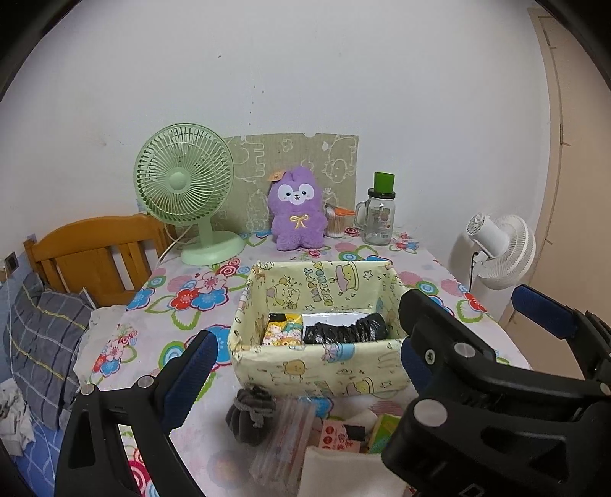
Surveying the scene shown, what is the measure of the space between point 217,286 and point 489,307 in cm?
138.8

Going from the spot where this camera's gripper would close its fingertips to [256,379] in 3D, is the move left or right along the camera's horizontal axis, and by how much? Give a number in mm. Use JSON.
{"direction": "left", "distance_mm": 49}

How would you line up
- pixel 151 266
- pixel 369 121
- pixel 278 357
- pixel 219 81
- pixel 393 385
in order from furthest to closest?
pixel 151 266
pixel 369 121
pixel 219 81
pixel 393 385
pixel 278 357

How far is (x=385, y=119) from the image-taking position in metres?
0.56

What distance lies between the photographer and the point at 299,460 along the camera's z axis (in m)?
0.16

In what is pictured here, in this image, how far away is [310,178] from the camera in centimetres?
58.9

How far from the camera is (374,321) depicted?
286 mm

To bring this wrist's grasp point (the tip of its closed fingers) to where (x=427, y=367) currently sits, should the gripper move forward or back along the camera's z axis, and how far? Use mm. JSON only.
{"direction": "back", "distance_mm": 64}

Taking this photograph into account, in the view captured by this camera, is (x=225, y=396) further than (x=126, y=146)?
No

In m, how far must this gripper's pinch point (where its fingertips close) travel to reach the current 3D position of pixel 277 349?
0.07

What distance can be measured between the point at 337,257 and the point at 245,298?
0.32 m

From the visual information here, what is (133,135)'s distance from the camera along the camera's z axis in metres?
0.47

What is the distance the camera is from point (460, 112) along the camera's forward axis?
1.773ft

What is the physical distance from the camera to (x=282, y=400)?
21.6 cm

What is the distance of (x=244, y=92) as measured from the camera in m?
0.48

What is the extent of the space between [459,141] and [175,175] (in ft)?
2.75

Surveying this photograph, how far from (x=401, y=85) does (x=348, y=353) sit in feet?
2.37

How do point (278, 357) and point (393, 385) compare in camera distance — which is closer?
point (278, 357)

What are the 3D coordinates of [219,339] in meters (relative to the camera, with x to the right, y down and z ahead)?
(-0.132, 0.107, 0.320)

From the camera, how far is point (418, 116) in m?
0.55

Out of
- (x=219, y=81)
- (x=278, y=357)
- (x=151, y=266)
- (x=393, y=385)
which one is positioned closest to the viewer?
(x=278, y=357)

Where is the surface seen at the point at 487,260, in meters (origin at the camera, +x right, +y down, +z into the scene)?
(0.630, -0.021, 0.651)

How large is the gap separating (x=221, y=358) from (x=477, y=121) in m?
1.01

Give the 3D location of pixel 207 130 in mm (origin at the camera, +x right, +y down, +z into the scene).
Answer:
(-186, -252, 351)

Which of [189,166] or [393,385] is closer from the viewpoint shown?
[393,385]

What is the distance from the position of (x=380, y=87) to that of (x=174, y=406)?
29.81 inches

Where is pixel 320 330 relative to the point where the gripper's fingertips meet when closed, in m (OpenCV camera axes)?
(0.015, 0.044, 0.153)
